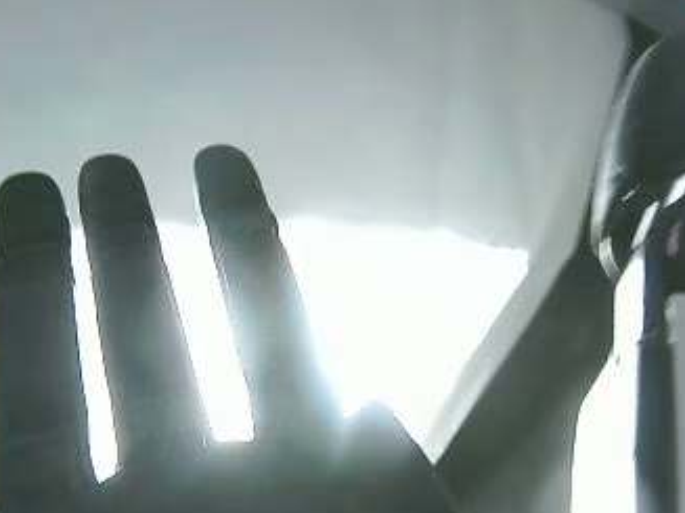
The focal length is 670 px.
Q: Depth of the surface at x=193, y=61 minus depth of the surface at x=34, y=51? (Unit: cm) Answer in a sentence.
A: Subtracting the depth of the surface at x=34, y=51 from that of the surface at x=193, y=61 gives 4.8 centimeters.
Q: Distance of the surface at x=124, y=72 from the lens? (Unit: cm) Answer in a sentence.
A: The surface at x=124, y=72 has a depth from the camera of 31.1 centimeters.
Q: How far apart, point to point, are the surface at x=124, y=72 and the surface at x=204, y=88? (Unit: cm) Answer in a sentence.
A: Between the surface at x=124, y=72 and the surface at x=204, y=88, the distance is 4.2 centimeters.
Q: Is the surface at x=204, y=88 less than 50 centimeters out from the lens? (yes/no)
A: yes
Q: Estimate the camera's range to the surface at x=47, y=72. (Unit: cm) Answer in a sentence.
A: The surface at x=47, y=72 sits 29.0 centimeters from the camera.
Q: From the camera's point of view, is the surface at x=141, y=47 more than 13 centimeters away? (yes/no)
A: yes
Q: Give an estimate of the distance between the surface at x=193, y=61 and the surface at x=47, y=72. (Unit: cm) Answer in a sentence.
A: A straight line from the surface at x=193, y=61 to the surface at x=47, y=72 would be 7.0 centimeters long.
